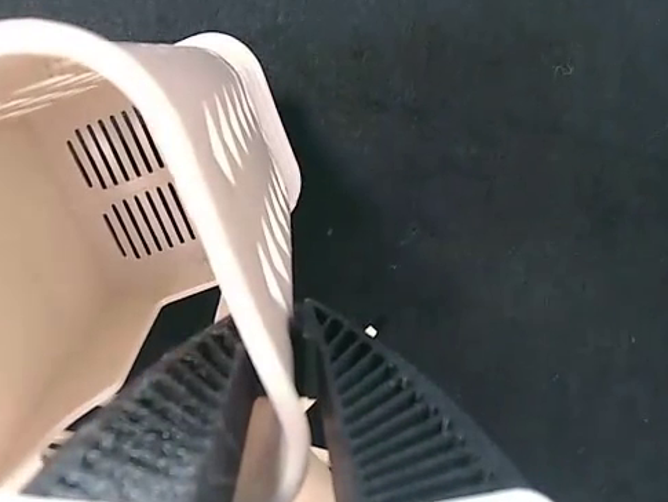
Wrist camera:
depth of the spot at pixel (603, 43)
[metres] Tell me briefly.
Close to 0.230 m.
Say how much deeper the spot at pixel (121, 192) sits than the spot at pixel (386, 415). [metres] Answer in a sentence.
The gap is 0.126 m.
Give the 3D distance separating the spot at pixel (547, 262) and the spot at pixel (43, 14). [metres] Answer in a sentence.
It's about 0.223 m.
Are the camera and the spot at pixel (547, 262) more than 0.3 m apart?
no
